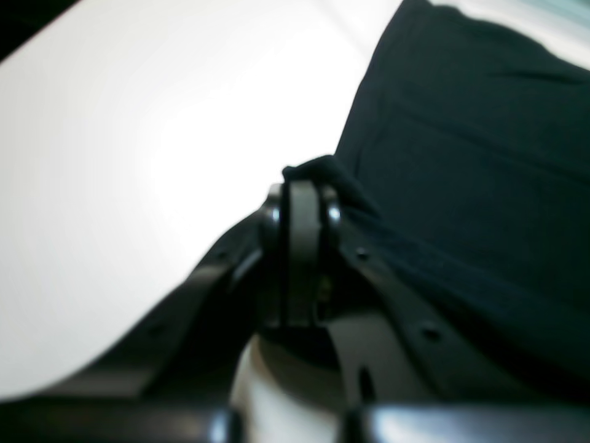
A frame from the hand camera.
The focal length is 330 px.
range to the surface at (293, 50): 14.0 inches
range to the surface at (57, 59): 12.2 inches
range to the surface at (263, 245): 3.7 inches
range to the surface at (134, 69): 12.4 inches
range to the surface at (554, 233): 10.6 inches
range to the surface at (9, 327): 7.4 inches
